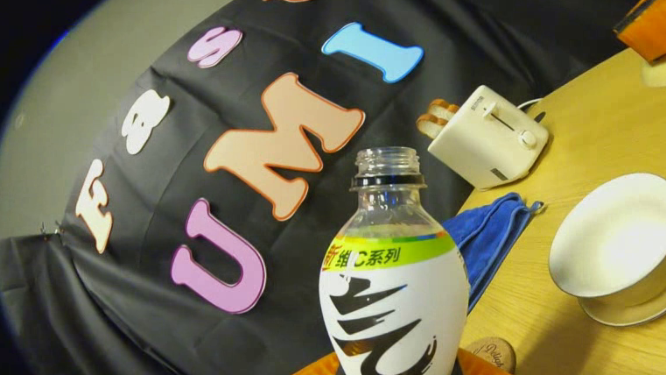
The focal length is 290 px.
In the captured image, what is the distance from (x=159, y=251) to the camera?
728mm

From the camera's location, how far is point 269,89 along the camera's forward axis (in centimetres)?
79.5

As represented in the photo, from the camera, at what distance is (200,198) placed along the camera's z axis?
73.7cm

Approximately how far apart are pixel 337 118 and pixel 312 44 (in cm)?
36.7

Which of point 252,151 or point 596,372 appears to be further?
point 252,151

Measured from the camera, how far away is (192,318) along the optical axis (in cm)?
65.1

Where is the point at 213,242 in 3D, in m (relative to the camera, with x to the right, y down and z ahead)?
(-0.330, 0.150, 0.704)

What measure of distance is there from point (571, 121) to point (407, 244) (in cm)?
48.0

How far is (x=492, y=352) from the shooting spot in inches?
5.89

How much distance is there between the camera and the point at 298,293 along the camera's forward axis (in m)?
0.650

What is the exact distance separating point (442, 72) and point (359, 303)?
2.615 ft

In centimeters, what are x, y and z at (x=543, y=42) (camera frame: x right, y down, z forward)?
(62.7, -60.5, 62.2)

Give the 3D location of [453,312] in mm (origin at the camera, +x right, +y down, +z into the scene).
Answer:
(40, 48, 79)

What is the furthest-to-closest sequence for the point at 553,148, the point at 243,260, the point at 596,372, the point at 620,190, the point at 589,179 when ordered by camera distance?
the point at 243,260 > the point at 553,148 > the point at 589,179 > the point at 620,190 > the point at 596,372

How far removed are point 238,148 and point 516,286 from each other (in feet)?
2.366

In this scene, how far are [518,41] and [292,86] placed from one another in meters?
0.744

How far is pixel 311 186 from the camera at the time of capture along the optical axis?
2.322 feet

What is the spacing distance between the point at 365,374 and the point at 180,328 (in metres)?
0.815

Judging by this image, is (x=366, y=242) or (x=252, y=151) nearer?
(x=366, y=242)

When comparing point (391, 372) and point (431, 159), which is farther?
point (431, 159)

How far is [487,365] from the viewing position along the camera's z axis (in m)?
0.083

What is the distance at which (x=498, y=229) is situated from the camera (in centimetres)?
29.6

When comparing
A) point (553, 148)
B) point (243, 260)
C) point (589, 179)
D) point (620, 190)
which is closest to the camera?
point (620, 190)
